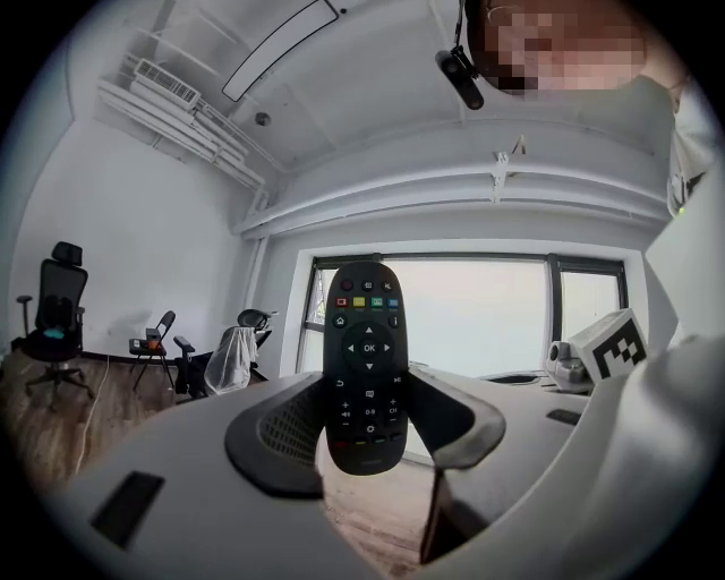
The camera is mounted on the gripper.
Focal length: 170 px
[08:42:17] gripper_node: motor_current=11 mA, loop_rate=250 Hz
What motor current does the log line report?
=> 11 mA
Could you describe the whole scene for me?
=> A gripper holds a dark handheld object upright in the middle of a white-walled room, seen through a fisheye lens. Behind it are a bright window, some chairs on a wood-look floor, and pipes running along the walls and ceiling. A person with a blurred face is partly visible at the top right.
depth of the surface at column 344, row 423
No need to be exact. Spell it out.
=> Three inches.
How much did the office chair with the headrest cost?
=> I can't tell the chair's price from a photo.
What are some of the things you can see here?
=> Remote control, chairs, window, pipes, ceiling light, marker cube
